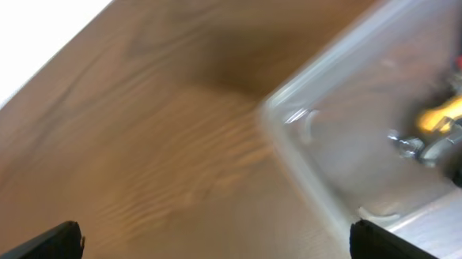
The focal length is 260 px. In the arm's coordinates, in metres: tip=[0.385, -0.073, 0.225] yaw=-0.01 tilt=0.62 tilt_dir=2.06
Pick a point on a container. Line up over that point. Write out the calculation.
Container: at (353, 99)
Spot straight below the gripper: (285, 184)
Offset right in the image ≈ 0.079 m
Offset up in the image ≈ 0.102 m
Image right, in the arm's axes = (cos(yaw), sin(yaw)) = (cos(-0.01), sin(-0.01)) = (1.000, -0.010)
Image up, in the arm's axes = (-sin(yaw), cos(yaw)) = (0.010, 1.000)
Move = offset right × image right + offset up × image up = 0.079 × (1.000, -0.010) + 0.102 × (0.010, 1.000) = (0.080, 0.101) m
Goal = tip + move = (0.385, -0.073) + (0.080, 0.101) = (0.465, 0.028) m
Distance to move = √(0.080² + 0.101²) = 0.129 m
Lined up already (within 0.02 m)? 0.129 ≥ 0.02, so no
